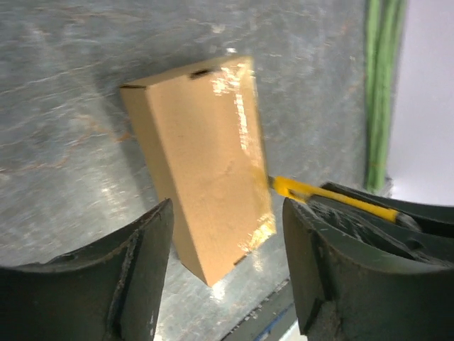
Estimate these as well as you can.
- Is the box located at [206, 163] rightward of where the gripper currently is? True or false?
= false
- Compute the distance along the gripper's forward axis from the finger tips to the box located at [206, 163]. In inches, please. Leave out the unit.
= 2.4
